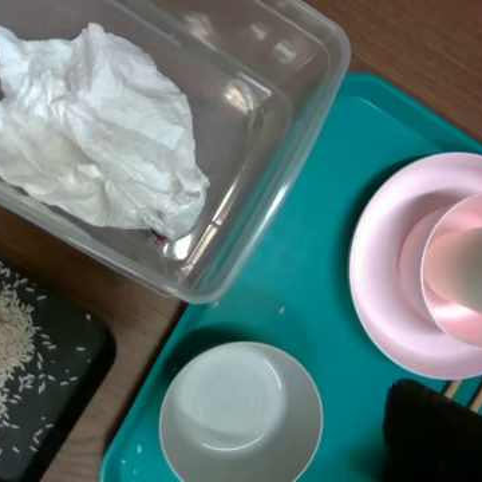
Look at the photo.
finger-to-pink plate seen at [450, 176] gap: 369 millimeters
